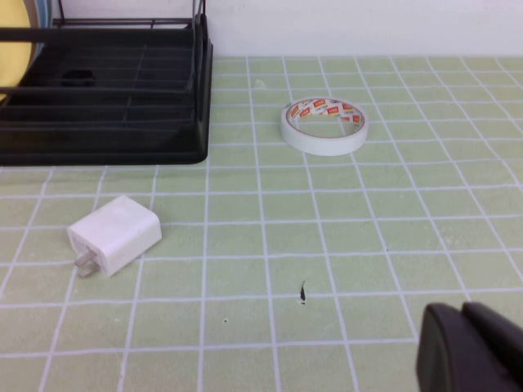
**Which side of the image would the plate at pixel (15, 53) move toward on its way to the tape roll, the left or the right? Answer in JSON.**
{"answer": "right"}

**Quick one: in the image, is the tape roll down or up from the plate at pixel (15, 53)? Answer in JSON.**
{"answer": "down"}

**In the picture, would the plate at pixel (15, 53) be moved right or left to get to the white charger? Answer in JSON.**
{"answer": "right"}

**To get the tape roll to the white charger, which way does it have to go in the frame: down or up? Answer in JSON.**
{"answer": "down"}

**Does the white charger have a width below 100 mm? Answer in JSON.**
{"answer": true}

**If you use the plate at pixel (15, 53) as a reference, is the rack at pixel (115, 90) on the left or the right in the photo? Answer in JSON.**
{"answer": "right"}

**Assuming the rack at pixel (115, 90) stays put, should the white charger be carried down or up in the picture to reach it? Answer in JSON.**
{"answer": "up"}

